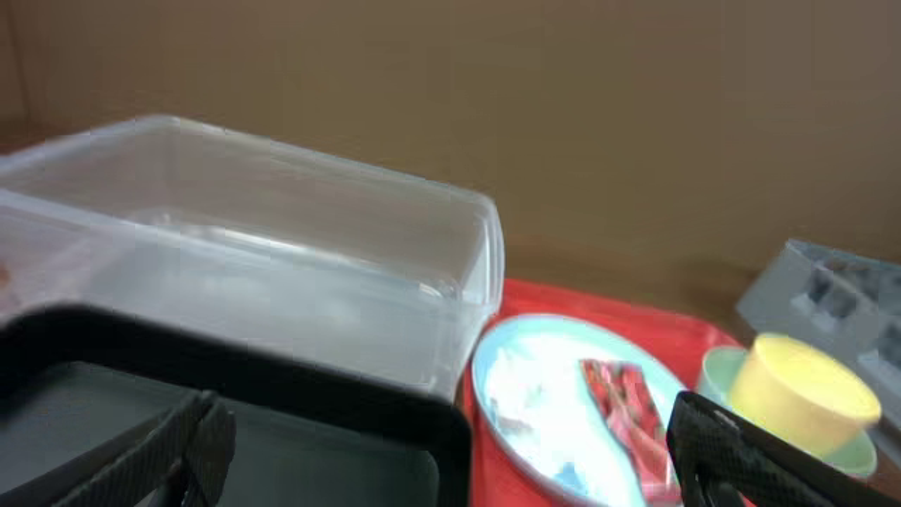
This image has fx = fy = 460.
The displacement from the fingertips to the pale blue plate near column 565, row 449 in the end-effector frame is 7.9 cm right, 18.6 cm down and 15.2 cm forward.
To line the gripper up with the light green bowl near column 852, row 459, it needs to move 29.0 cm right.
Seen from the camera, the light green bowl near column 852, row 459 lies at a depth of 32.6 cm.
